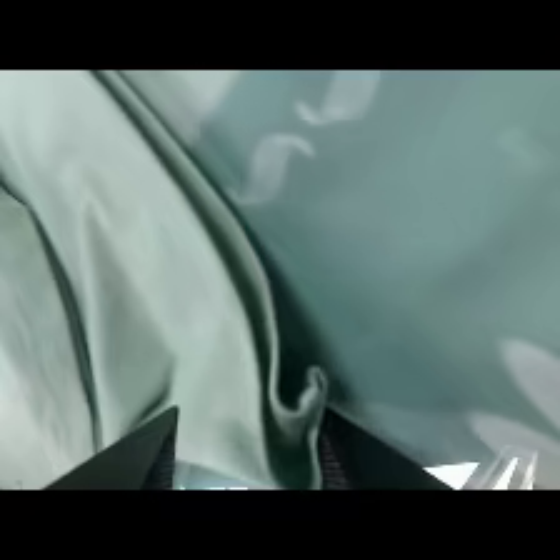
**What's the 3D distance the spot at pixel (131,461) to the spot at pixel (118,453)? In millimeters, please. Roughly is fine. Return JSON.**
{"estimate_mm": 6}

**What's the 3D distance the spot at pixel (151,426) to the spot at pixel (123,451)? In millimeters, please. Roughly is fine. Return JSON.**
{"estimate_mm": 21}

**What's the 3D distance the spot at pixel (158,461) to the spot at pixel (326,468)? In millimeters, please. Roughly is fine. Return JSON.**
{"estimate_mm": 55}

